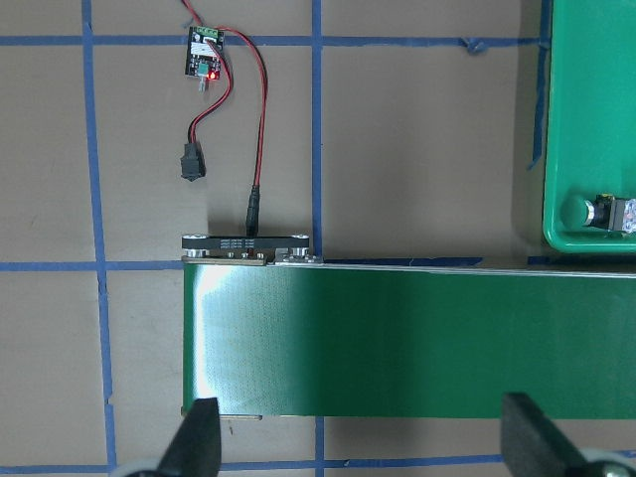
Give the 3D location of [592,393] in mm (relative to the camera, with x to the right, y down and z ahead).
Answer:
(275, 155, 465)

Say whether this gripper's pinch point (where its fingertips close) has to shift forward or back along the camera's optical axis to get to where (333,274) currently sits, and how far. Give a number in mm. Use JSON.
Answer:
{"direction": "forward", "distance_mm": 284}

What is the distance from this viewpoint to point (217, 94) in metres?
0.493

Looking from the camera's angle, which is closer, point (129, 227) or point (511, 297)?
point (511, 297)

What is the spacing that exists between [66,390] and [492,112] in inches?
22.49

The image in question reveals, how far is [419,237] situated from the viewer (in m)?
0.518

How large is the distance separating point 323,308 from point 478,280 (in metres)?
0.154

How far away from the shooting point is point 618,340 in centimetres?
46.1

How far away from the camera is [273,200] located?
50.7cm

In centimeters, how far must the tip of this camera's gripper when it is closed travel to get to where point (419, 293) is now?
30.1

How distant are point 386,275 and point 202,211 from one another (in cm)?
21.3

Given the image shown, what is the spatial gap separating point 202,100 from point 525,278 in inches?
14.92

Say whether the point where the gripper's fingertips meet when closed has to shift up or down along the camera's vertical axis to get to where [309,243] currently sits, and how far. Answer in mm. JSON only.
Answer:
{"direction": "up", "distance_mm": 53}

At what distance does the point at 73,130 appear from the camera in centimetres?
49.2

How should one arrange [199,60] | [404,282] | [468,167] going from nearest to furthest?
[404,282] → [199,60] → [468,167]

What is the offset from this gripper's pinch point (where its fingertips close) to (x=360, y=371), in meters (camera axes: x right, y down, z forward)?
(0.026, 0.072, 0.295)

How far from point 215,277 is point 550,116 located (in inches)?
15.22

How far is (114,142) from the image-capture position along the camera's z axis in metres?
0.495

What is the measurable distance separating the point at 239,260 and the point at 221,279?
2.6cm

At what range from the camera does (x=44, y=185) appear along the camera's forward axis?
49.8 centimetres

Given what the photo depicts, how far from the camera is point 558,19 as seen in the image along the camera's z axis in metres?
0.489

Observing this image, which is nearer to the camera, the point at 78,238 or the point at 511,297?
the point at 511,297

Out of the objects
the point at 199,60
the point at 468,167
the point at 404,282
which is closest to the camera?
the point at 404,282

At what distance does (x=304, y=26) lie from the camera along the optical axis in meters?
0.488

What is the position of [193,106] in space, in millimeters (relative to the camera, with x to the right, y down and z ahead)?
(-137, -143, 494)

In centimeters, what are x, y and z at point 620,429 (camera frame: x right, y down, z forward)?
(36.1, 22.8, 55.2)

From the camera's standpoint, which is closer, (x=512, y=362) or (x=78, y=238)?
(x=512, y=362)
